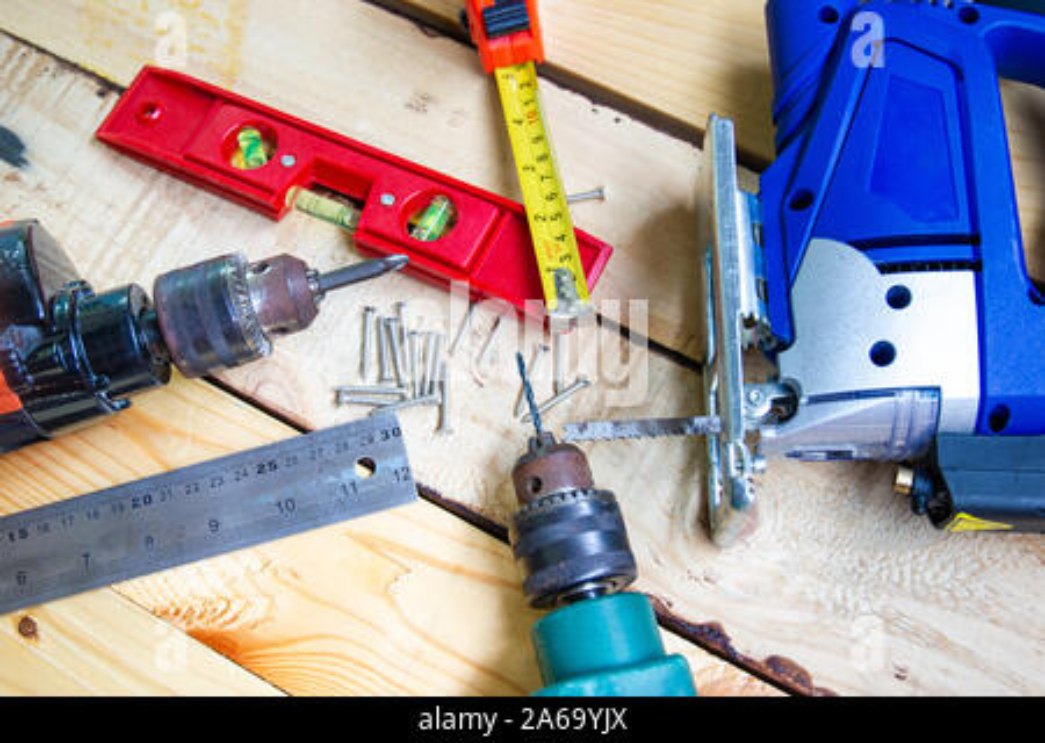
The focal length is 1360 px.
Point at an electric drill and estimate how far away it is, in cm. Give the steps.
Pixel: (584, 581)
Edge pixels: (516, 358), (625, 695)
Size in the image = √((625 − 516)² + (695 − 358)²) = 354 px
Physical size ≈ 12.7 cm
Distance from the camera = focal length × physical size / size in the image = 1360 × 12.7 / 354 = 48.8 cm
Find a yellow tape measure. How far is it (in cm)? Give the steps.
Pixel: (542, 193)
Edge pixels: (512, 66), (572, 316)
Size in the image = √((572 − 512)² + (316 − 66)²) = 257 px
Physical size ≈ 10.7 cm
Distance from the camera = focal length × physical size / size in the image = 1360 × 10.7 / 257 = 56.6 cm
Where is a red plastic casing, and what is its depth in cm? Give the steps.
Pixel: (335, 166)
Edge pixels: (121, 101), (595, 282)
Size in the image = √((595 − 121)² + (282 − 101)²) = 507 px
Physical size ≈ 21.4 cm
Distance from the camera = focal length × physical size / size in the image = 1360 × 21.4 / 507 = 57.4 cm
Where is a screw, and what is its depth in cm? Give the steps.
Pixel: (368, 340)
Edge pixels: (363, 377), (368, 305)
Size in the image = √((368 − 363)² + (377 − 305)²) = 72 px
Physical size ≈ 3.0 cm
Distance from the camera = focal length × physical size / size in the image = 1360 × 3.0 / 72 = 56.7 cm
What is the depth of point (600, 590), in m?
0.50
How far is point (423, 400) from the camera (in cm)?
55.7
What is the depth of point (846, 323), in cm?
49.9
